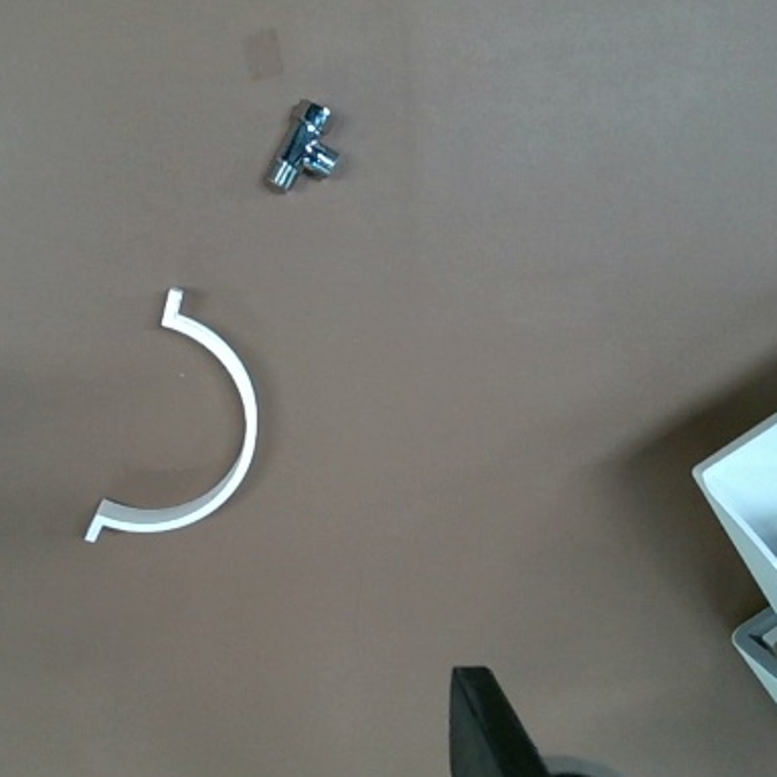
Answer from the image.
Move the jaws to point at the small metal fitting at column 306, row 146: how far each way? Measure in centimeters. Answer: 3.2cm right, then 19.2cm up.
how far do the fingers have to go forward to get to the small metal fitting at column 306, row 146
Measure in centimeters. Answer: 37.3cm.
